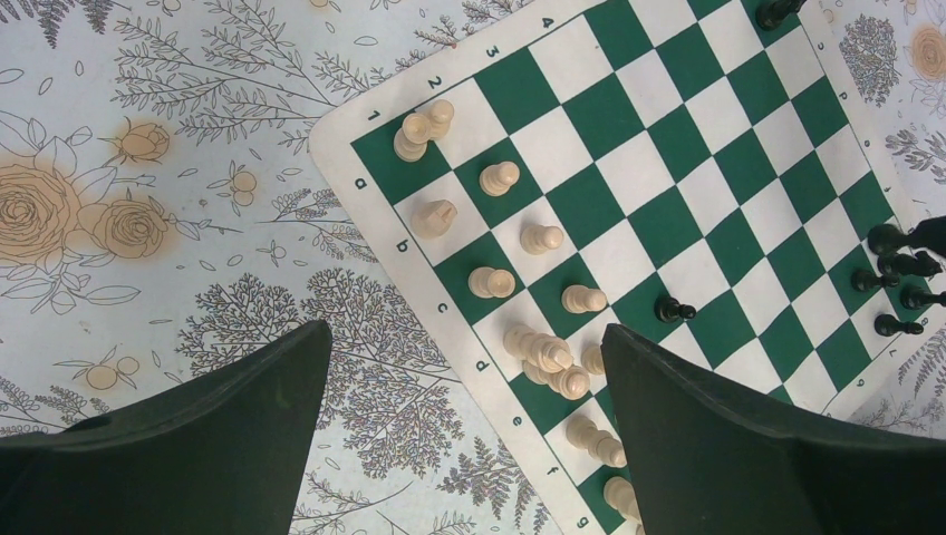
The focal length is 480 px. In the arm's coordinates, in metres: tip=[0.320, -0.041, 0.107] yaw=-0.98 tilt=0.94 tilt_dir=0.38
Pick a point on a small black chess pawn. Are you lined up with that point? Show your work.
Small black chess pawn: at (672, 311)
Spot straight below the gripper: (417, 316)
Error right in the image: about 0.148 m
Error up in the image: about 0.002 m
Image right, in the arm's axes = (cos(yaw), sin(yaw)) = (cos(-0.98), sin(-0.98)) = (0.557, -0.830)
Image up, in the arm's axes = (-sin(yaw), cos(yaw)) = (0.830, 0.557)
Move = error right * image right + error up * image up = 0.148 * (0.557, -0.830) + 0.002 * (0.830, 0.557) = (0.084, -0.122) m
New position = tip + move = (0.320, -0.041) + (0.084, -0.122) = (0.404, -0.163) m
Length of the move = sqrt(0.084^2 + (-0.122)^2) = 0.148 m
Lined up (within 0.02 m)? 0.148 >= 0.02, so no
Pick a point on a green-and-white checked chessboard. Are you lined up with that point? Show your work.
Green-and-white checked chessboard: at (687, 139)
Spot straight below the gripper: (417, 316)
Error right in the image: about 0.162 m
Error up in the image: about 0.105 m
Image right, in the arm's axes = (cos(yaw), sin(yaw)) = (cos(-0.98), sin(-0.98)) = (0.557, -0.830)
Image up, in the arm's axes = (-sin(yaw), cos(yaw)) = (0.830, 0.557)
Move = error right * image right + error up * image up = 0.162 * (0.557, -0.830) + 0.105 * (0.830, 0.557) = (0.177, -0.076) m
New position = tip + move = (0.320, -0.041) + (0.177, -0.076) = (0.497, -0.117) m
Length of the move = sqrt(0.177^2 + (-0.076)^2) = 0.193 m
Lined up (within 0.02 m)? 0.193 >= 0.02, so no
